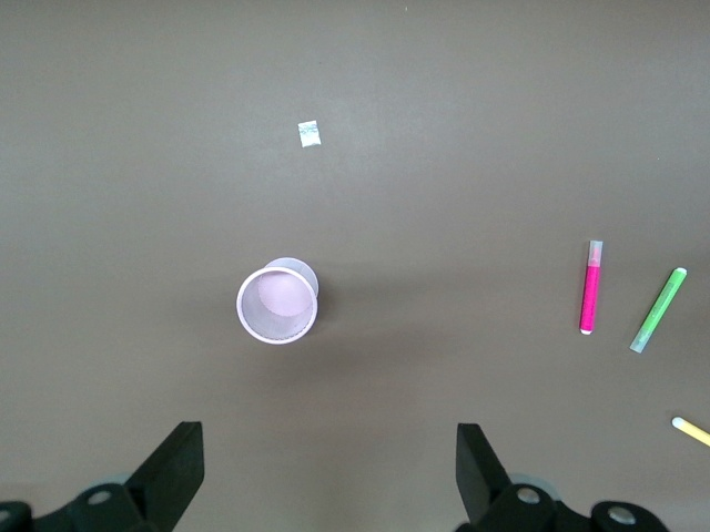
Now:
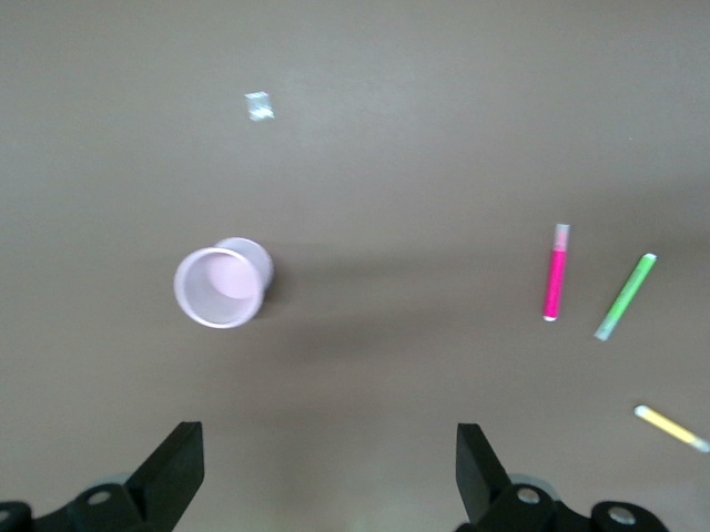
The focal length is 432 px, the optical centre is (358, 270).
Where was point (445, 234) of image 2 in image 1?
[484, 252]
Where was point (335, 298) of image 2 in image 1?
[379, 314]
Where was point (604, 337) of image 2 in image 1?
[638, 349]
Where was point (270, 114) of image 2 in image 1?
[318, 141]
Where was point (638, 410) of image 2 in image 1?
[674, 422]
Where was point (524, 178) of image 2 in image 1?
[558, 198]
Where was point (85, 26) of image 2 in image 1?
[151, 63]
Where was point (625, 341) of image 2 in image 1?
[659, 353]
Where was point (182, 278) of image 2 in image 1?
[241, 296]
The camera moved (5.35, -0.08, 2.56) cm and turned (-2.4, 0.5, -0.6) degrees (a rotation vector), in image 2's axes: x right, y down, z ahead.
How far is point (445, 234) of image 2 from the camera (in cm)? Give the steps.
Same point in image 1: (484, 252)
Lens distortion: small
With the camera's turn undone = (484, 252) rotated by (2.4, -0.5, 0.6) degrees = (481, 235)
Parallax in x = 481 − 445 = 36 px
Pixels from centre = 481 − 358 = 123 px
Depth = (focal length × move right − pixels from centre × move ahead) / parallax = (432 × 5.35 − 123 × 2.56) / 36 = (2311.2 − 314.88) / 36 = 1996.32 / 36 = 55.5 cm
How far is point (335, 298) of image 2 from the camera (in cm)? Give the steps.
Same point in image 1: (379, 314)
Lens distortion: small
With the camera's turn undone = (379, 314) rotated by (2.4, -0.5, 0.6) degrees = (375, 296)
Parallax in x = 375 − 335 = 40 px
Pixels from centre = 375 − 358 = 17 px
Depth = (focal length × move right − pixels from centre × move ahead) / parallax = (432 × 5.35 − 17 × 2.56) / 40 = (2311.2 − 43.52) / 40 = 2267.68 / 40 = 56.7 cm
